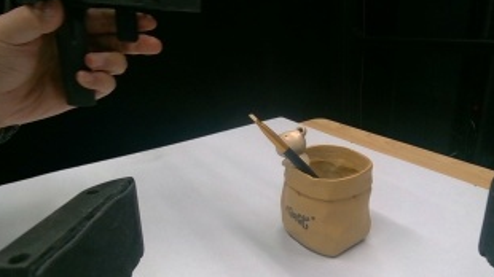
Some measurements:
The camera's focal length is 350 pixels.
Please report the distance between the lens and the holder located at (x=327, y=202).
28.1 centimeters

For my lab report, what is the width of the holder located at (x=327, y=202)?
7.8 centimeters

